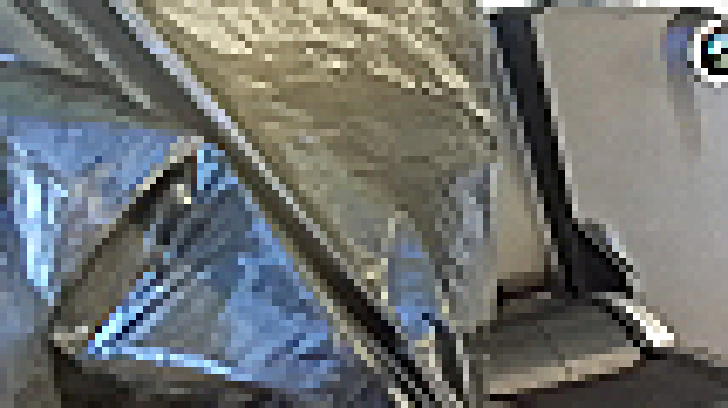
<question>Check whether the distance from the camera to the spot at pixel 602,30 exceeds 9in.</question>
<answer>Yes.</answer>
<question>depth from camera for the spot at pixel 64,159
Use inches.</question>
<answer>5.4in.</answer>
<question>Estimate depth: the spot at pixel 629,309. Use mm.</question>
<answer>Estimated at 430mm.</answer>
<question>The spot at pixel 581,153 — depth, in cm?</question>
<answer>Depth: 52.2cm.</answer>
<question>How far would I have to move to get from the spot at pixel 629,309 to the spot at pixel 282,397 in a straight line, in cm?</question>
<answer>I get 35.6cm.</answer>
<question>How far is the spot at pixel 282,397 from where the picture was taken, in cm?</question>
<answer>Estimated at 13.7cm.</answer>
